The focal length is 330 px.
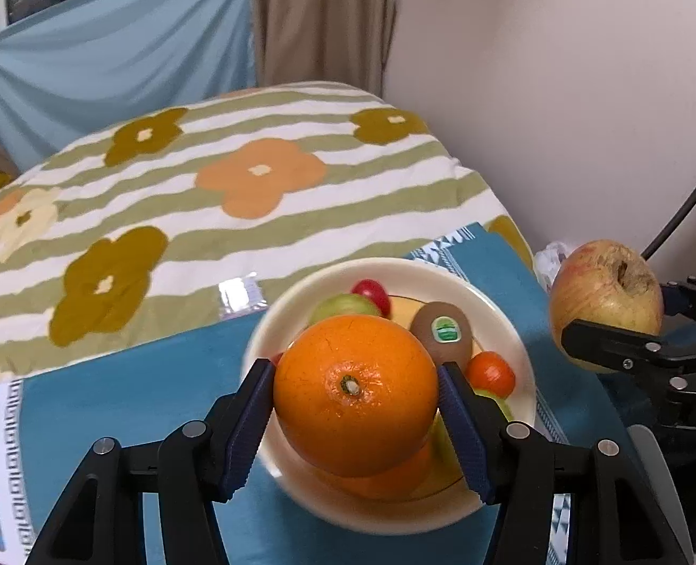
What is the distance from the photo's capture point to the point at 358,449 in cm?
9.3

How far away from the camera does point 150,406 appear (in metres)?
0.207

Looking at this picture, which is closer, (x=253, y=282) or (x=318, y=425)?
(x=318, y=425)

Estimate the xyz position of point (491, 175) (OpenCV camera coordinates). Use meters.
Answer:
(0.429, -0.324, 0.882)

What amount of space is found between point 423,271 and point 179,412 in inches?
8.70

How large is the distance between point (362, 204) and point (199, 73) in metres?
1.050

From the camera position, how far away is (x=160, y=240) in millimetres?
543

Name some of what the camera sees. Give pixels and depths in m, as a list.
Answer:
- cream fruit bowl (285,303): 0.232 m
- blue patterned cloth (147,382): 0.219 m
- wall (572,90): 0.525 m
- kiwi (442,329): 0.214 m

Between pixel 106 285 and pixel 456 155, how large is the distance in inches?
41.12

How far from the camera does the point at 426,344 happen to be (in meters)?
0.212

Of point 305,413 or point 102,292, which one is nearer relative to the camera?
point 305,413

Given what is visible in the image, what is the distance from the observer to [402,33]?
0.955m

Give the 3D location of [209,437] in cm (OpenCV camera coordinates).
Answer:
(-3.6, 4.0, 7.3)

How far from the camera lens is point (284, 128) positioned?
79.4cm

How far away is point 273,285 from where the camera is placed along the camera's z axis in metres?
0.518

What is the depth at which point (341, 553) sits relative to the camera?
15.6 cm

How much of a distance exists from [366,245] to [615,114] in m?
0.627

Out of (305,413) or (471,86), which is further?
(471,86)
